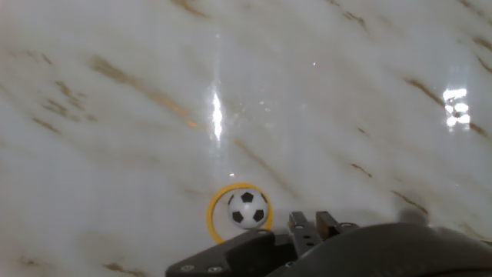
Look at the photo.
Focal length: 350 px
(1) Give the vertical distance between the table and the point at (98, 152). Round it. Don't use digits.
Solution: zero centimetres
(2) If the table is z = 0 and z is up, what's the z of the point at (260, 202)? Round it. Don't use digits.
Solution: three centimetres
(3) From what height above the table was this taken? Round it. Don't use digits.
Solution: thirty-two centimetres
